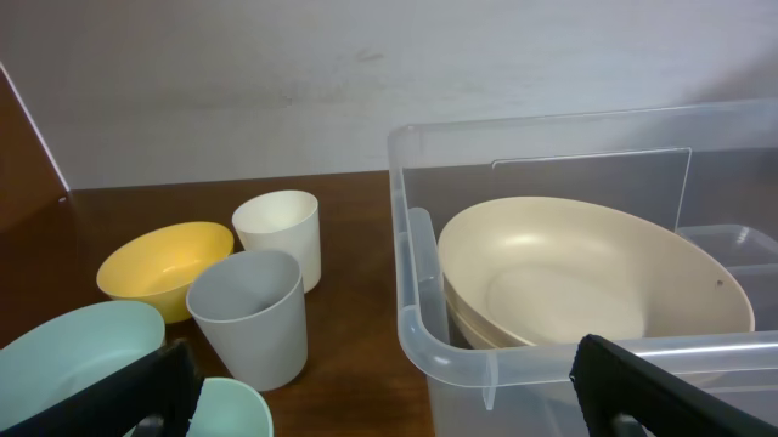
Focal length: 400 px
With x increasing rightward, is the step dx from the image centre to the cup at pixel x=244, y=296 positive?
No
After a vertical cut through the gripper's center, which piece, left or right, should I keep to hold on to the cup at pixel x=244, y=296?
Left
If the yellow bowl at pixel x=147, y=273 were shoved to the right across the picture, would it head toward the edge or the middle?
The middle
